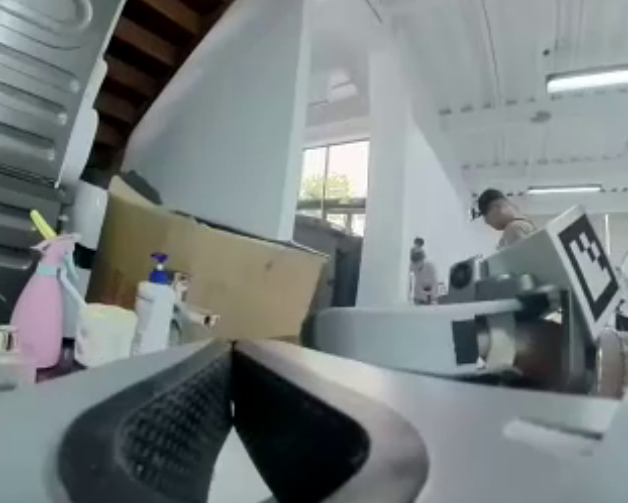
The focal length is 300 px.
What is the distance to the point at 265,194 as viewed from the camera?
4.281 ft

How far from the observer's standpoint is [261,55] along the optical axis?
143.4 centimetres

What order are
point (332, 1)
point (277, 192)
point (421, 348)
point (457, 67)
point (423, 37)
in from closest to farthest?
point (421, 348) → point (277, 192) → point (332, 1) → point (423, 37) → point (457, 67)

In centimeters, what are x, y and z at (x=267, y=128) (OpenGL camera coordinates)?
(-20.2, 57.7, -134.5)

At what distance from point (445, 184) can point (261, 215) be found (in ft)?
14.172

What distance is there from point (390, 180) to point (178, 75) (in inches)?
63.58

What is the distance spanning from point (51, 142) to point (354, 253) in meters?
1.802

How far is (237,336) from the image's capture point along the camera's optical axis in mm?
782

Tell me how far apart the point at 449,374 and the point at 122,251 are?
82.6 centimetres

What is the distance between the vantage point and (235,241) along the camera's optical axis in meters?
0.705

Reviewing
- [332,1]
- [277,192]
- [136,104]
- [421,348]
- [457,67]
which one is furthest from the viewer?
[457,67]

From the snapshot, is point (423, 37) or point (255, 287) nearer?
point (255, 287)

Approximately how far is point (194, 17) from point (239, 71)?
1.811 ft

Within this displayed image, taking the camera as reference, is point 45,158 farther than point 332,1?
No

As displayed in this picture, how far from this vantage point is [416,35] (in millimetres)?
2147

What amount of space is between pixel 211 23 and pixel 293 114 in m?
0.972

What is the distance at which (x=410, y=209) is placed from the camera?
6.541ft

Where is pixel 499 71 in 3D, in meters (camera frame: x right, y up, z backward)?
(1.840, 1.563, -2.492)

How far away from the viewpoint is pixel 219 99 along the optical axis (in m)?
1.562

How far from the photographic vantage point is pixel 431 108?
3274mm

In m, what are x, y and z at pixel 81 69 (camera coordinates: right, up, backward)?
(-0.583, 0.464, -0.542)

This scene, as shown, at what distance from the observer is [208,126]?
1577 mm

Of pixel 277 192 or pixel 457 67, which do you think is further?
pixel 457 67
